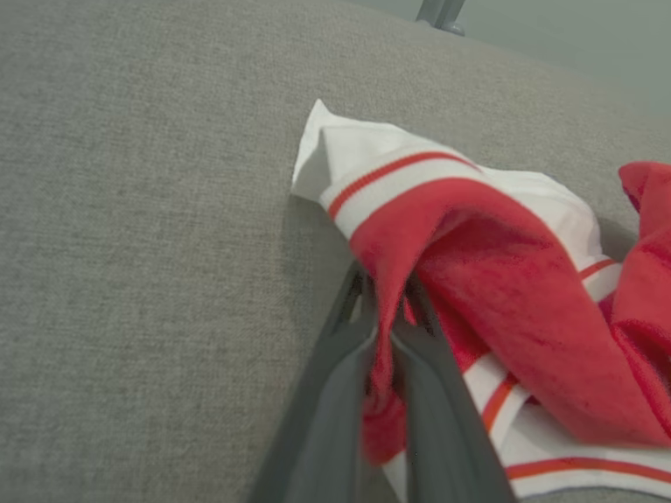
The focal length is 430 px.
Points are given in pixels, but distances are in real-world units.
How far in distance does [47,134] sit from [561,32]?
2.353 feet

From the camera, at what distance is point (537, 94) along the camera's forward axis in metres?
0.270

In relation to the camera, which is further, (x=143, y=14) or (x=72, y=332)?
(x=143, y=14)

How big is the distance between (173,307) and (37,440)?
4.2cm

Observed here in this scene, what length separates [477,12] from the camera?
0.597 meters

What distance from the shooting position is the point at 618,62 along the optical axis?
670 mm

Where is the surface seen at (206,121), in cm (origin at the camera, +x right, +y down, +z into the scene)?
(-4.9, -5.0, 16.6)

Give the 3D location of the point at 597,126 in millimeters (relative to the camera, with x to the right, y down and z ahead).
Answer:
(171, -82, 265)

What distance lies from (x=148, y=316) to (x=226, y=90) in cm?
10.5

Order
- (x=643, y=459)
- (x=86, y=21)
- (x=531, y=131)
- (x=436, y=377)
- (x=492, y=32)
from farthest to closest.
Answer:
(x=492, y=32) → (x=531, y=131) → (x=86, y=21) → (x=643, y=459) → (x=436, y=377)

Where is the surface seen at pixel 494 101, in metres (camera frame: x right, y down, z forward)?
(0.093, -0.088, 0.242)

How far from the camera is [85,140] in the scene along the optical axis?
147 mm

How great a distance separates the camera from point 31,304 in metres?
0.113

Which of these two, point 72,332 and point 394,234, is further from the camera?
point 72,332

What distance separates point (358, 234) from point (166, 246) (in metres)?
0.068

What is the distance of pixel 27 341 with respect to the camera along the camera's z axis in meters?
0.108

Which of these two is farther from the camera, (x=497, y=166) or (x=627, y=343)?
(x=497, y=166)

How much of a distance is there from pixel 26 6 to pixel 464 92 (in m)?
0.211

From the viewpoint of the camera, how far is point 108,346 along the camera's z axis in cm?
11.2

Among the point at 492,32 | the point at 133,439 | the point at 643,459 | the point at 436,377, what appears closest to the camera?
the point at 436,377

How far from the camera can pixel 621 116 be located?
0.291 metres

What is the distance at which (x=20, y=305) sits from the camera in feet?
0.369

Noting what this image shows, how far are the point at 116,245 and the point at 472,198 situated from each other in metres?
0.100
